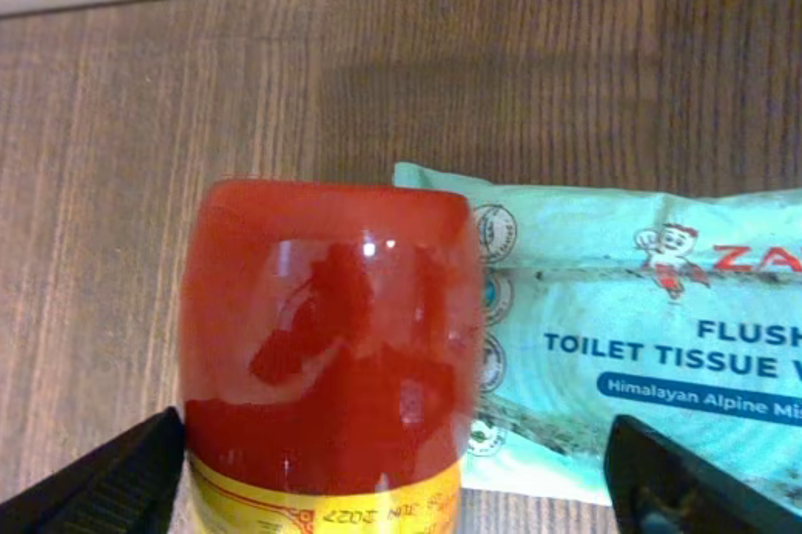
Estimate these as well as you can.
To center the red bottle on the tool axis, the gripper moves 1.0 cm left and 3.0 cm up.
In the left-right direction, the green packet is displaced from the claw by 6.9 cm right.
Looking down the gripper's axis, the fingertips are behind the green packet by 3.0 cm.
